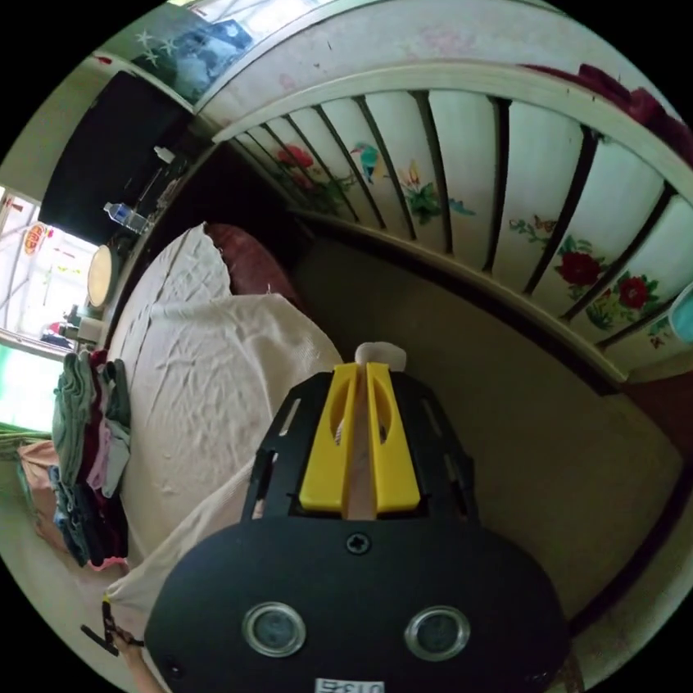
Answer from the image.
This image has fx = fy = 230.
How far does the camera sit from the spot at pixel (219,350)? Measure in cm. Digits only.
25.2
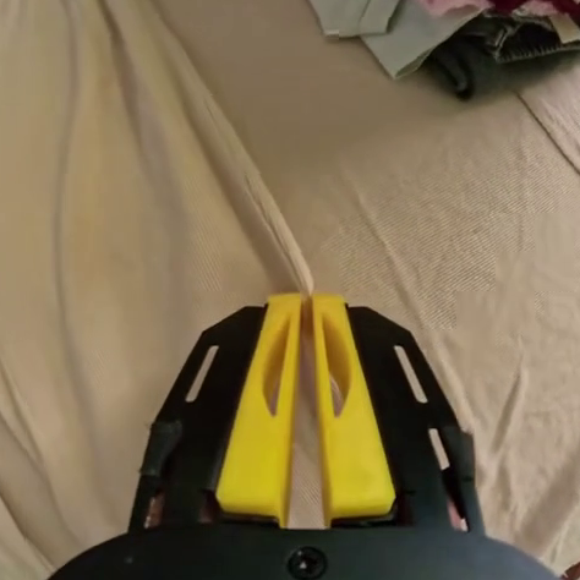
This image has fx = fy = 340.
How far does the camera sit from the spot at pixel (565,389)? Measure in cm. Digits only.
19.4
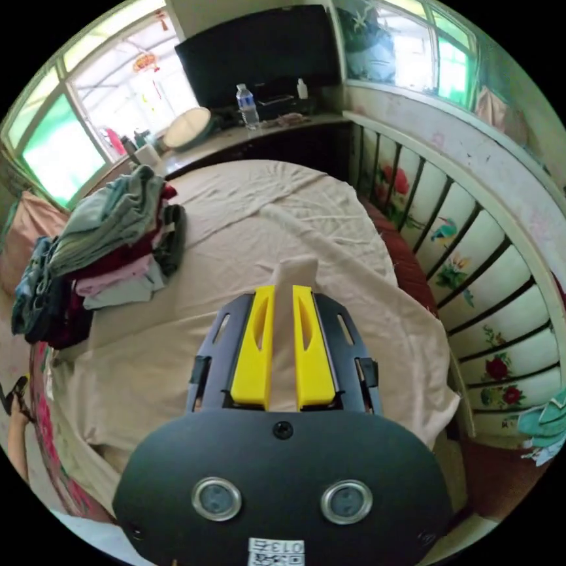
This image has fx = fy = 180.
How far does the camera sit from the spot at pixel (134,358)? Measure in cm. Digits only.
28.1
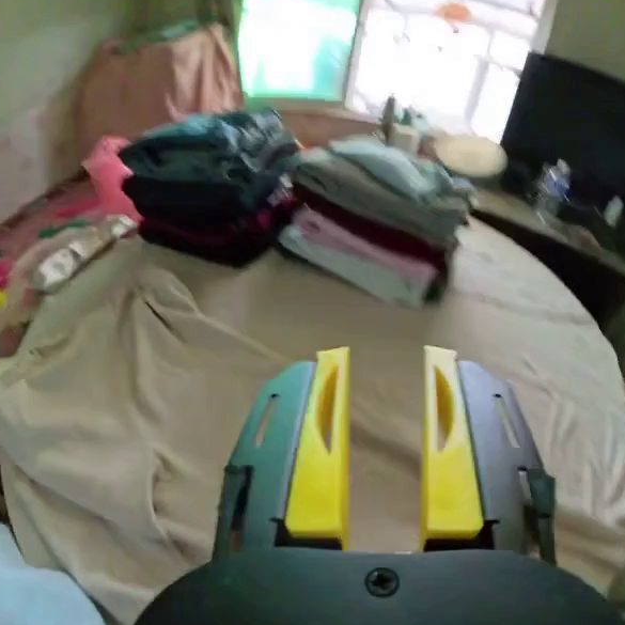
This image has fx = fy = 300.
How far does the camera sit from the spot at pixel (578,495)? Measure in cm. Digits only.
25.3
